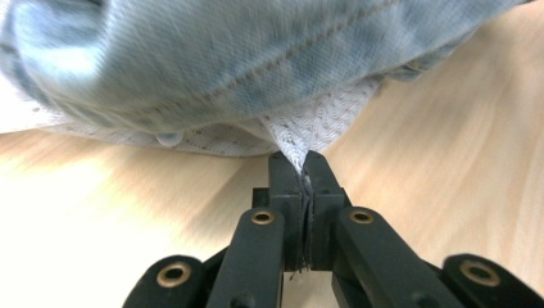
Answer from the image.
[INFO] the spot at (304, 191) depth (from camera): 8.2 centimetres.
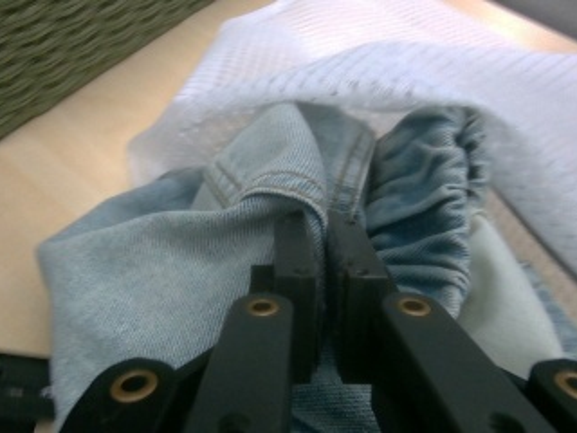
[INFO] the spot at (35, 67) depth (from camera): 22.3 centimetres.
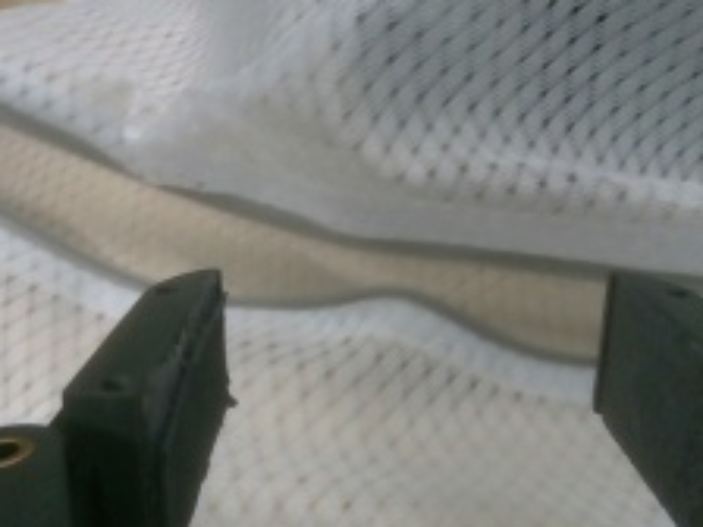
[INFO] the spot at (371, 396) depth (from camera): 18.0 centimetres.
